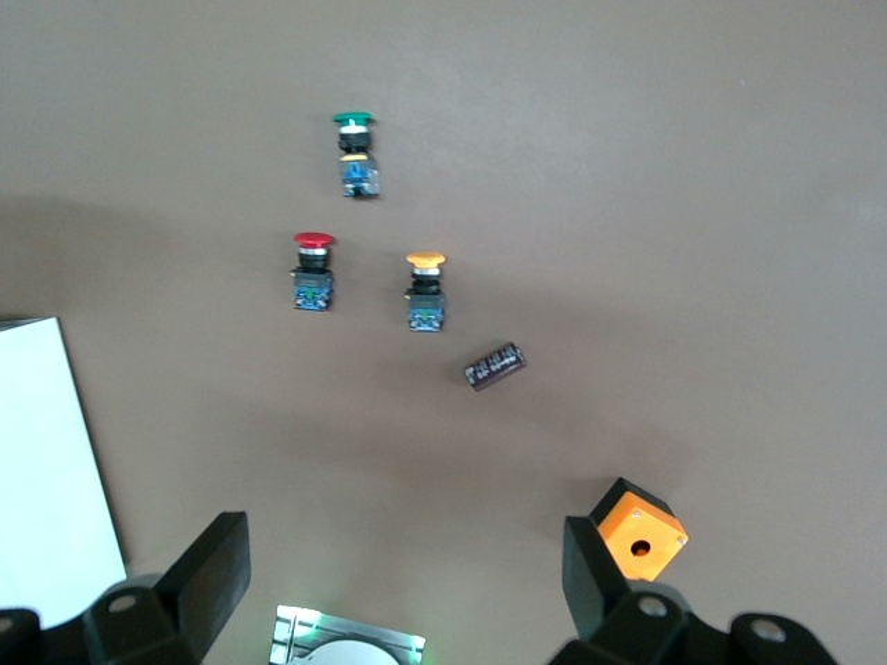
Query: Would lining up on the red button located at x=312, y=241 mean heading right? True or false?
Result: false
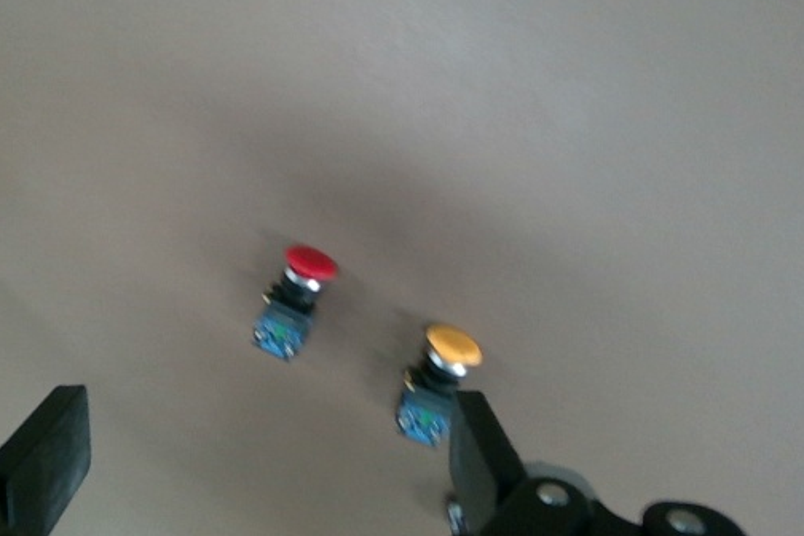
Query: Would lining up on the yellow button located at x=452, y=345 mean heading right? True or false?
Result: true
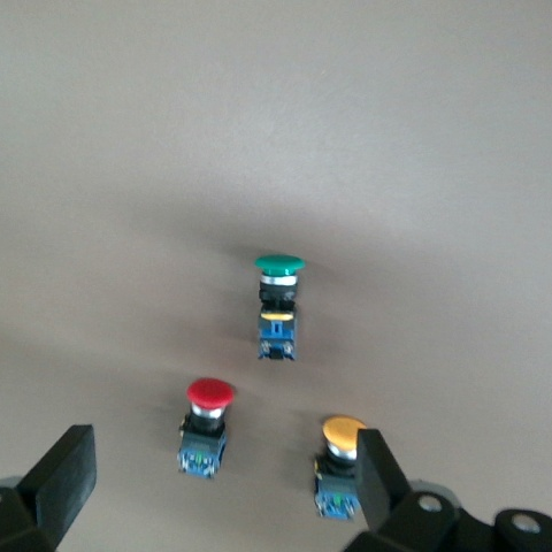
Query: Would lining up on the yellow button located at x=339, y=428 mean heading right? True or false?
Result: true
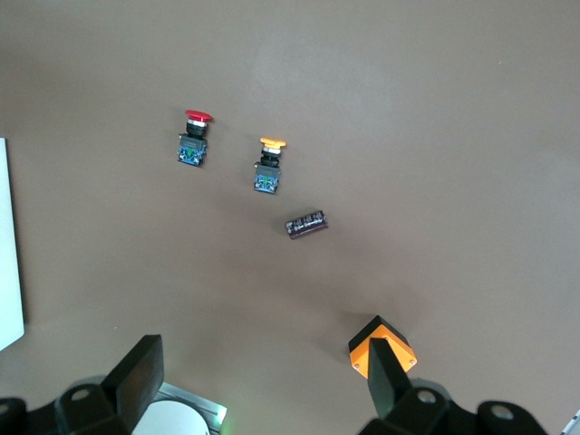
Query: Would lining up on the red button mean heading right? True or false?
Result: false
